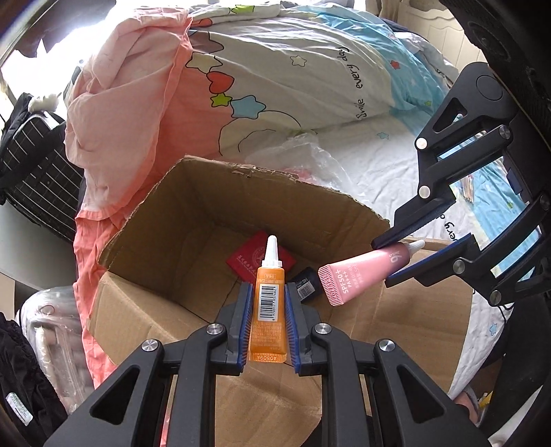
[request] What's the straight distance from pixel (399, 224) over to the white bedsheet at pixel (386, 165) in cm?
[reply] 36.8
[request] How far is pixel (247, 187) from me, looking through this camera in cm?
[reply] 22.8
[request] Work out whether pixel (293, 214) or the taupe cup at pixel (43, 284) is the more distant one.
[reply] not in the image
